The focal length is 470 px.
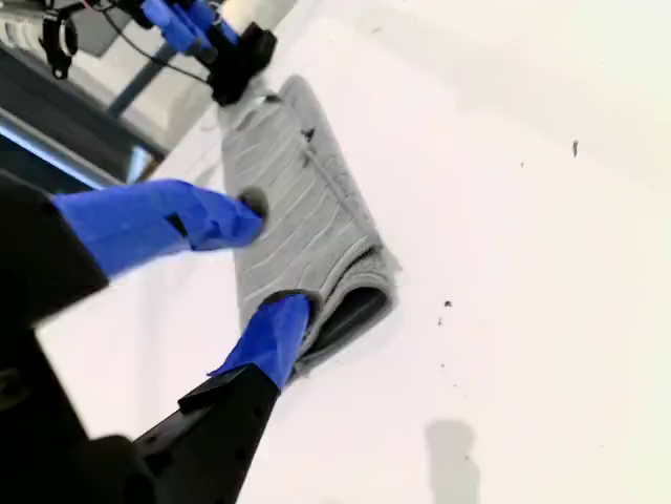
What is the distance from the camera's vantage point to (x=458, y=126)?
0.815ft

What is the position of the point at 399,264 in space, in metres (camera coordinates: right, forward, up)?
(0.029, 0.225, -0.006)

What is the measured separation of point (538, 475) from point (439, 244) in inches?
4.06

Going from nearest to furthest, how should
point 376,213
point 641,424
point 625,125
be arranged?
point 641,424 → point 625,125 → point 376,213

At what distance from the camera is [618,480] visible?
0.127 m

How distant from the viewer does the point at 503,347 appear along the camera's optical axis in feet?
0.560

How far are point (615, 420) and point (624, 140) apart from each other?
10.4cm

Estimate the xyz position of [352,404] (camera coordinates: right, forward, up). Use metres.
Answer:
(0.006, 0.200, -0.064)

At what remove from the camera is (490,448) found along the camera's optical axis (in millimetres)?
154

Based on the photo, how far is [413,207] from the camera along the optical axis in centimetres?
24.0

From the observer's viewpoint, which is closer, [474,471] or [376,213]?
[474,471]

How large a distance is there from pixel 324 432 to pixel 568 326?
0.106 m

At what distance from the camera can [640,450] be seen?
12.8 cm

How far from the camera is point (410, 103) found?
0.288m

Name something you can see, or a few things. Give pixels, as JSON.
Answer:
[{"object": "towel", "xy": [288, 200]}]

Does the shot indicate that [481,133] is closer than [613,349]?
No

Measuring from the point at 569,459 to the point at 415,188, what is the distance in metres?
0.145

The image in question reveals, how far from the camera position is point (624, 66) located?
19.6 cm
